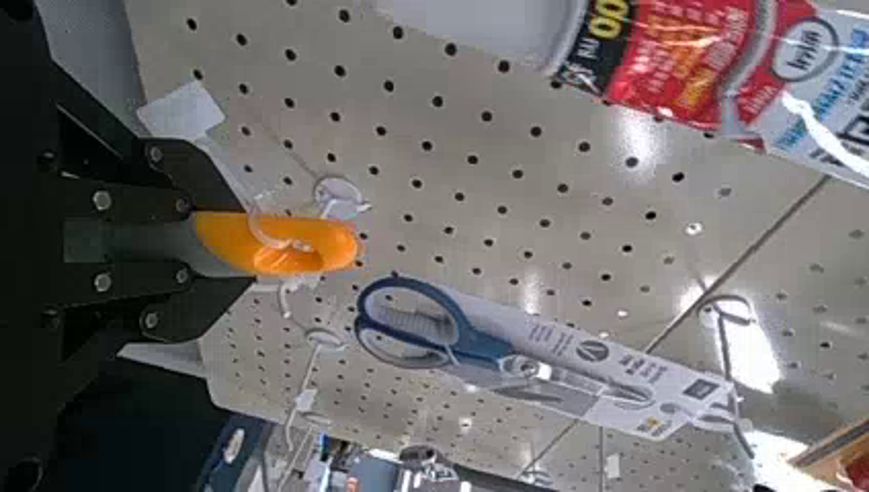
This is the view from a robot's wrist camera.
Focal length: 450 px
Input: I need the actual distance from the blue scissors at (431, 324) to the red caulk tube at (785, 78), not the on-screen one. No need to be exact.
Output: The straight-line distance between the blue scissors at (431, 324) and the red caulk tube at (785, 78) is 7 inches.
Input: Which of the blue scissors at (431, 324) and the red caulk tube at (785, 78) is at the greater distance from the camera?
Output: Between the blue scissors at (431, 324) and the red caulk tube at (785, 78), the one lying at greater depth is the blue scissors.
